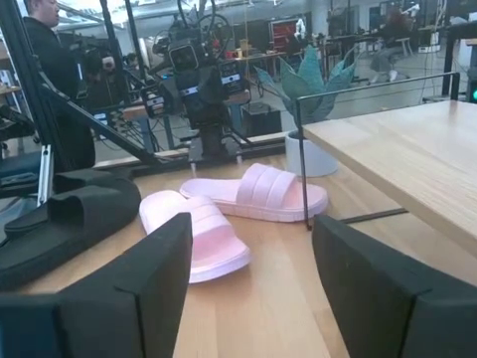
the strap at (267, 182) horizontal side vs hand - right
the pink slide at (221, 254) in-plane gripper correction - left by 0.016 metres, down by 0.164 metres
hand lateral shift for the black slide at (92, 210) - left by 0.217 metres
forward reach from the fingertips to the pink slide at (221, 254) - 0.228 metres
the black slide at (92, 210) forward offset from the jaw tips along the gripper's pointing direction - 0.349 metres
